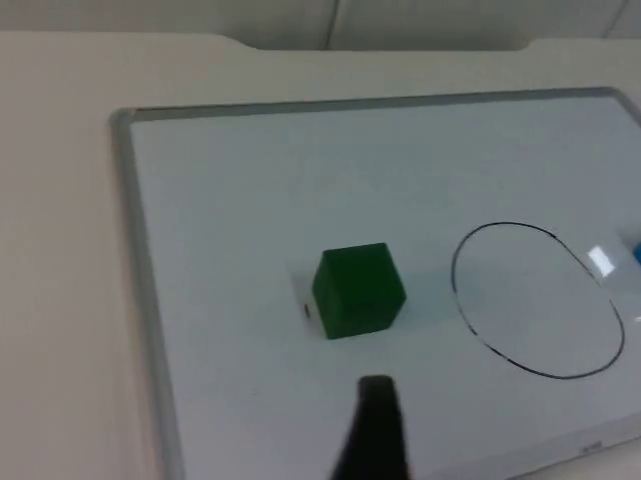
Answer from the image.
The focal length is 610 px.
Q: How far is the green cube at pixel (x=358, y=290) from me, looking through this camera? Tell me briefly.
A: 0.42 m or so.
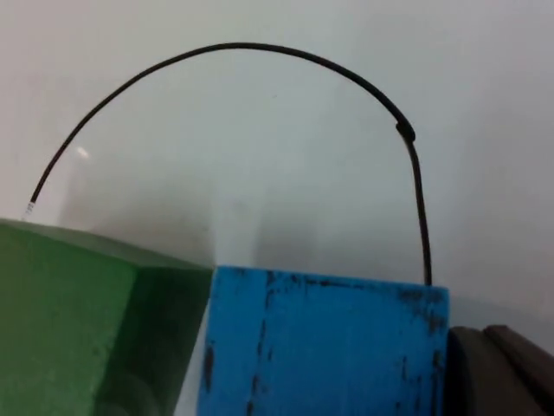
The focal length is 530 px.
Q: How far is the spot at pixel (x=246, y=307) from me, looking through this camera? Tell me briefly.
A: 0.11 m or so.
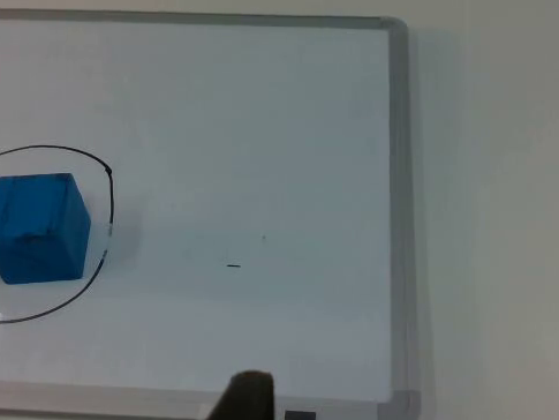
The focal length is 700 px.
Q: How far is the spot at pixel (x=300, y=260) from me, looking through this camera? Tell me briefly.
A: 0.46 m or so.
